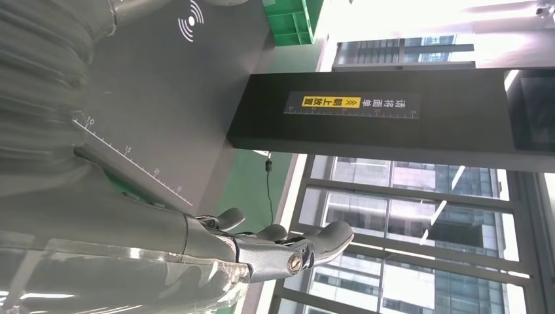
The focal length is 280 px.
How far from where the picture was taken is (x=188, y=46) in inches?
15.67

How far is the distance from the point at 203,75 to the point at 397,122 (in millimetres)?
304

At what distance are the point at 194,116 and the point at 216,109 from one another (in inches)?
2.34

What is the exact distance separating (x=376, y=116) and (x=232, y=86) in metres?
0.255

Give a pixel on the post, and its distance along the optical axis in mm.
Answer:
[373,112], 450 mm

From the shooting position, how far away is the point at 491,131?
1.249ft

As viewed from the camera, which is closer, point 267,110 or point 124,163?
point 124,163

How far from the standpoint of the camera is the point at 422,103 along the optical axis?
434mm

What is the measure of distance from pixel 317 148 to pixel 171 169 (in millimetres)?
225

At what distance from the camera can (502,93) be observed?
40.7 cm

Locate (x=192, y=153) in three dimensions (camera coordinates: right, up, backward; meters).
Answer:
(-0.125, 0.011, -0.418)

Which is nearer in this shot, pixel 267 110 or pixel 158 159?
pixel 158 159

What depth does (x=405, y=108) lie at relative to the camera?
1.435ft

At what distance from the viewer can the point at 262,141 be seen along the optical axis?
0.490 m

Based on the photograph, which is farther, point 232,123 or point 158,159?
point 232,123

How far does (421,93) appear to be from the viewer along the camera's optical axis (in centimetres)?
44.4

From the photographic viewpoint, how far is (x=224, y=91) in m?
0.489

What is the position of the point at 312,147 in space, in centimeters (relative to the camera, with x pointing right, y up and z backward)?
(5.9, 2.1, -46.4)
